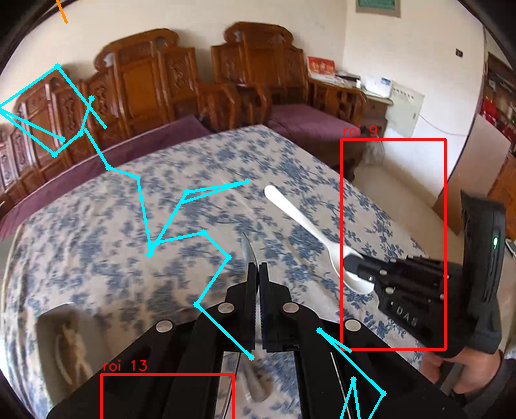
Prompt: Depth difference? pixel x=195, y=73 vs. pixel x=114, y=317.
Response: Subtracting the depth of pixel x=114, y=317 from that of pixel x=195, y=73 gives 68.9 cm.

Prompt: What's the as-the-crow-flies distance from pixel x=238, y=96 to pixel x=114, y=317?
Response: The distance separating pixel x=238, y=96 and pixel x=114, y=317 is roughly 70.9 cm.

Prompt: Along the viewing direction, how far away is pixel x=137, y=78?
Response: The camera sees pixel x=137, y=78 at a depth of 74.5 cm.

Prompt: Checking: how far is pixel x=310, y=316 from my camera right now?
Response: The picture puts pixel x=310, y=316 at a depth of 7.3 cm.

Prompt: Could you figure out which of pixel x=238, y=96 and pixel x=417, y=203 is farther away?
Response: From the camera's viewpoint, the farther of pixel x=238, y=96 and pixel x=417, y=203 is pixel x=417, y=203.

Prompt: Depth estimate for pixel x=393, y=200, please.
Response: By my estimate, pixel x=393, y=200 is 117.4 cm from the camera.

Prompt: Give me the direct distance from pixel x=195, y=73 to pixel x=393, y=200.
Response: The segment joining pixel x=195, y=73 and pixel x=393, y=200 has a length of 155.0 cm.

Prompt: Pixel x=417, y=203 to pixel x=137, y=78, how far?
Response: distance from pixel x=417, y=203 to pixel x=137, y=78 is roughly 208.3 cm

